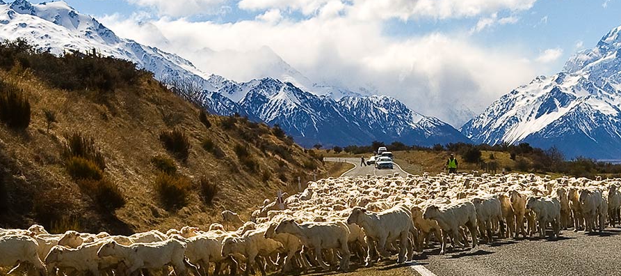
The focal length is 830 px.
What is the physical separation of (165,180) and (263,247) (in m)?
12.1

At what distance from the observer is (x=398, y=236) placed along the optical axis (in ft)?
52.2

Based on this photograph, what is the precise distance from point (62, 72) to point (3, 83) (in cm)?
789

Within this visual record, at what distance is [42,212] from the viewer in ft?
68.9

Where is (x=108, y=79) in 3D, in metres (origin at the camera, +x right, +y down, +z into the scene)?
(-8.81, -2.55, 36.29)

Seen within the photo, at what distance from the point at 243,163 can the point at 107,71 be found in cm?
747

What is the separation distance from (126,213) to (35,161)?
293cm

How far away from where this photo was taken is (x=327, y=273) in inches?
560

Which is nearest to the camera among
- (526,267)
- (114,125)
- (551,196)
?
(526,267)

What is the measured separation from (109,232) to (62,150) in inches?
187

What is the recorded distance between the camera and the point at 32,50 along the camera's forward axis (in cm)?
3861

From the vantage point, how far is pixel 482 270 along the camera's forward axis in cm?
1296

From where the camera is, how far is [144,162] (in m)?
29.4

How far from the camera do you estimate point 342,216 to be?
16657 mm

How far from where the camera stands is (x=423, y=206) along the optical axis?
1736cm

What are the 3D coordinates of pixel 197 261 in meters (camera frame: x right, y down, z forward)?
(-1.96, 2.13, 14.54)

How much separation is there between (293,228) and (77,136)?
13440 millimetres

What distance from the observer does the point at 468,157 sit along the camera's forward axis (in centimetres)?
7107

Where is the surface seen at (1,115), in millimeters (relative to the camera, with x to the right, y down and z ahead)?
(-9225, -683, 24882)

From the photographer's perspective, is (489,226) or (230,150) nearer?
(489,226)

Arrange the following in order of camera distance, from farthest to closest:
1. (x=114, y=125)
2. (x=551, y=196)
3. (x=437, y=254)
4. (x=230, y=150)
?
(x=230, y=150)
(x=114, y=125)
(x=551, y=196)
(x=437, y=254)

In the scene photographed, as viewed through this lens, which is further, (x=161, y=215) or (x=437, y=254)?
(x=161, y=215)

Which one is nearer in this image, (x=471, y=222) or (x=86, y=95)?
(x=471, y=222)
